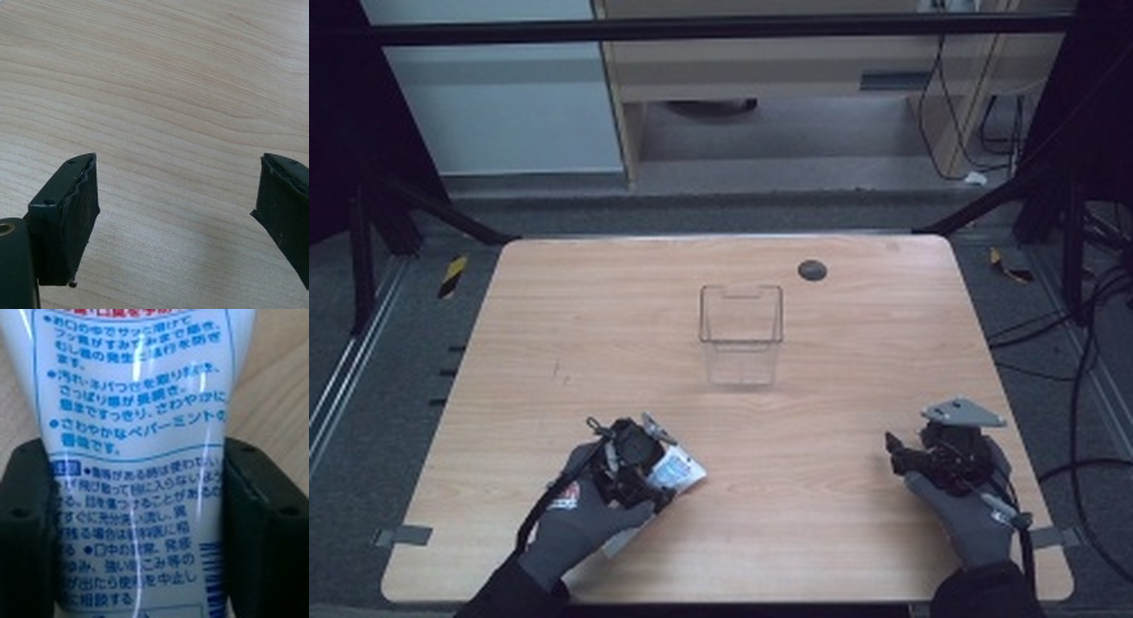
(1) For this image, determine the depth of the white toothpaste tube near x=127, y=404.
[A] 8.7cm
[B] 15.5cm
[C] 4.9cm
[D] 27.5cm
Solution: A
(2) how far behind the spot at x=219, y=587, depth-wise, is the spot at x=30, y=427?
[A] 1.9cm
[B] 1.1cm
[C] 0.7cm
[D] 3.0cm
Solution: D
(3) Can you tell how far the spot at x=32, y=576 is from the camera?
[A] 7.3cm
[B] 4.3cm
Solution: A
(4) the spot at x=215, y=555 or the spot at x=303, y=411 nearer to camera
[A] the spot at x=215, y=555
[B] the spot at x=303, y=411
Solution: A
(5) Tell me the distance between the camera and the spot at x=181, y=481.
[A] 13.0cm
[B] 5.9cm
[C] 8.8cm
Solution: C
(6) What's the range from the camera to the spot at x=283, y=571?
[A] 5.3cm
[B] 7.8cm
Solution: B
(7) Between the spot at x=181, y=481 and the white toothpaste tube near x=127, y=404, how far is it?
Solution: 1.7cm
(8) Please give distance of the spot at x=215, y=555 from the spot at x=283, y=571.
Solution: 1.3cm
